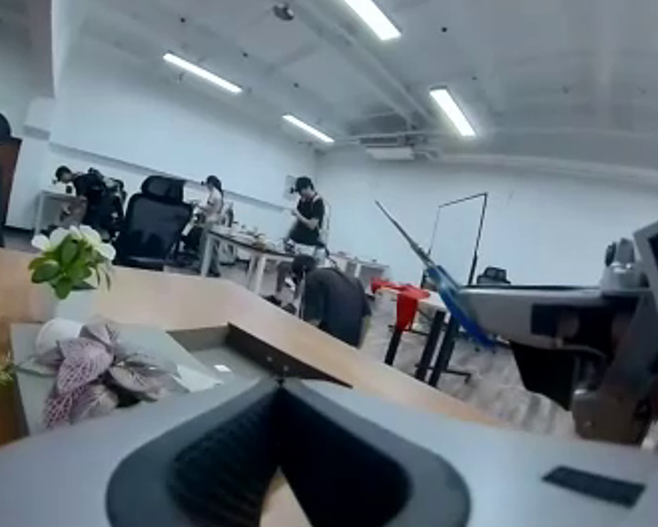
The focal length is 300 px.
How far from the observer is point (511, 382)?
2.92 m

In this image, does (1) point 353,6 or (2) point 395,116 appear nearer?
(1) point 353,6

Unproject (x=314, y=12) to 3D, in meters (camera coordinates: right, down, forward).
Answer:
(-0.065, -2.829, 2.779)

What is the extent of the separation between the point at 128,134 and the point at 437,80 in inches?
190.60

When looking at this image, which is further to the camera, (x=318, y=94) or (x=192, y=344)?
(x=318, y=94)

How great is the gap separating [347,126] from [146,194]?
4958 millimetres

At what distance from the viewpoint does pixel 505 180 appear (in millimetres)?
4589

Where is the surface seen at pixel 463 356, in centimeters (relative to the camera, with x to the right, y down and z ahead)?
(160.9, 110.3, 349.5)

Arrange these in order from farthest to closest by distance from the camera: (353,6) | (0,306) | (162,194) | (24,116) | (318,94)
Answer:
(318,94)
(24,116)
(353,6)
(162,194)
(0,306)

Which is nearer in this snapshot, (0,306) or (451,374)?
(0,306)

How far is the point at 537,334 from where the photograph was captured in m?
0.17

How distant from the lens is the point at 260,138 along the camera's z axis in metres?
5.57

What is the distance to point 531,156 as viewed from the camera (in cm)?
407.2

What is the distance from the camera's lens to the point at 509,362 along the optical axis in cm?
364.5

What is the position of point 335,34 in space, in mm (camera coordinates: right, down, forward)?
(180, -2762, 3111)

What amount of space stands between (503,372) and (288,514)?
375.3cm

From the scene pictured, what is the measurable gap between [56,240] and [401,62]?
15.024 feet

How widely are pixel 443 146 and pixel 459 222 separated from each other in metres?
2.58

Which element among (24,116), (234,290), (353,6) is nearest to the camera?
(234,290)

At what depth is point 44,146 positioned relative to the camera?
2.89 meters

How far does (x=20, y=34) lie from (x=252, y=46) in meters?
3.43

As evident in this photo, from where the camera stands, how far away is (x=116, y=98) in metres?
3.54

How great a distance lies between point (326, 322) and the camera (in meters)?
1.75
